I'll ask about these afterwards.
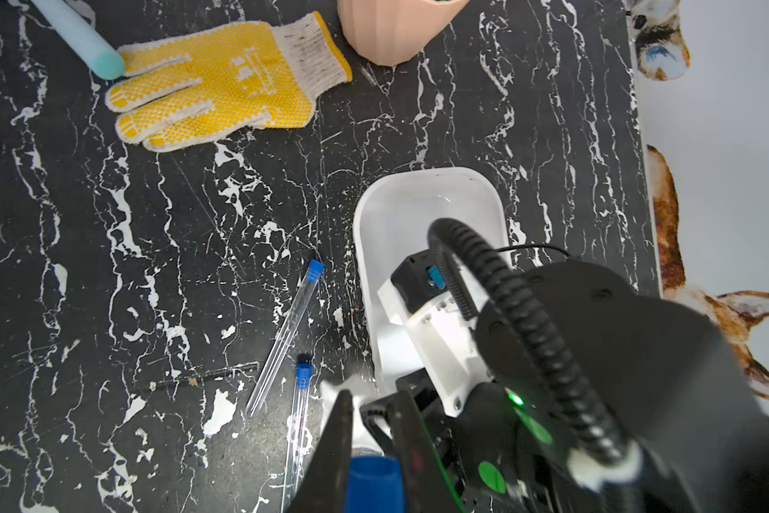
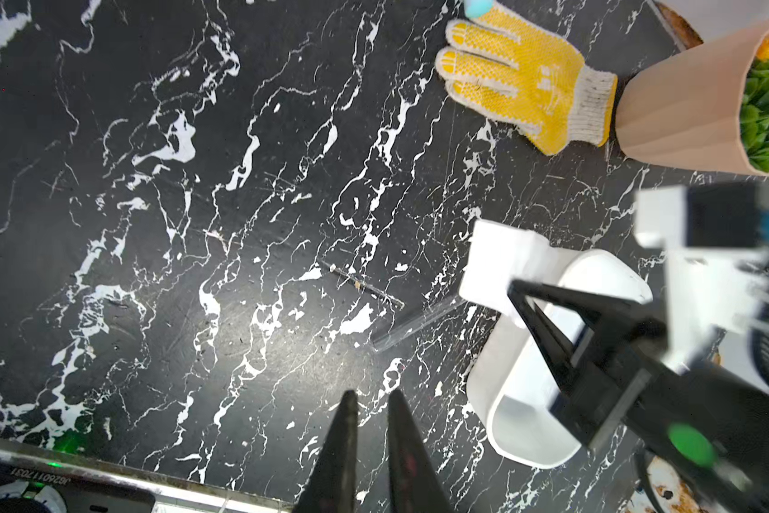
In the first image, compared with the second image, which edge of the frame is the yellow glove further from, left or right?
Right.
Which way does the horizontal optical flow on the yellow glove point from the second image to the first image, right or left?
Left.
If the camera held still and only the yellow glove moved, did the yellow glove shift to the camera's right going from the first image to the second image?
Yes.
